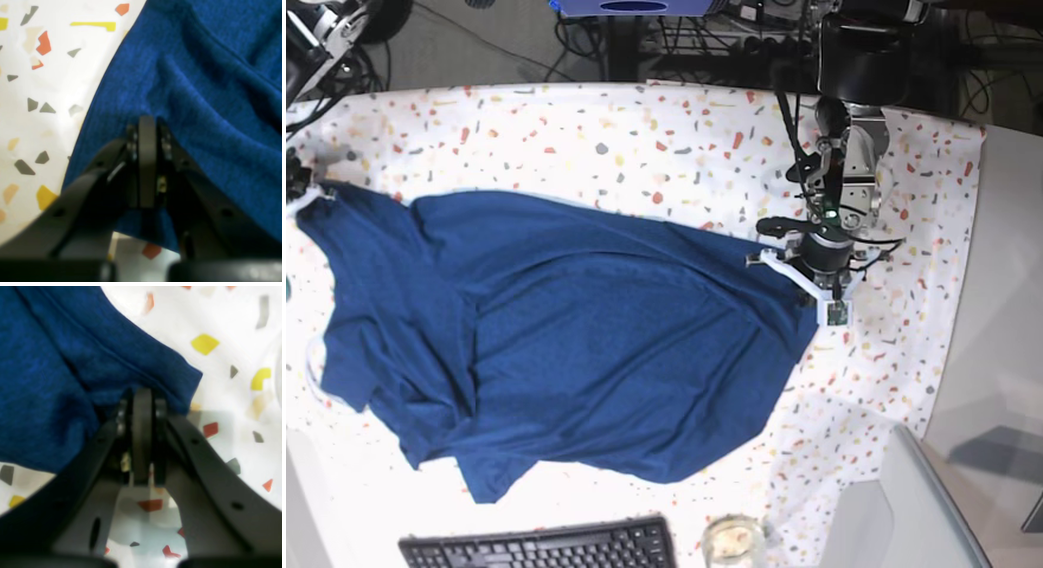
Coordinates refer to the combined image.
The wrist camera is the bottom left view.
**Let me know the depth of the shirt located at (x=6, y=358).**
The shirt located at (x=6, y=358) sits 11.5 cm from the camera.

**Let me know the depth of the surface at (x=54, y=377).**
The surface at (x=54, y=377) sits 11.5 cm from the camera.

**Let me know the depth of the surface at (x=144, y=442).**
The surface at (x=144, y=442) sits 9.3 cm from the camera.

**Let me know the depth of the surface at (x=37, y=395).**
The surface at (x=37, y=395) sits 11.8 cm from the camera.

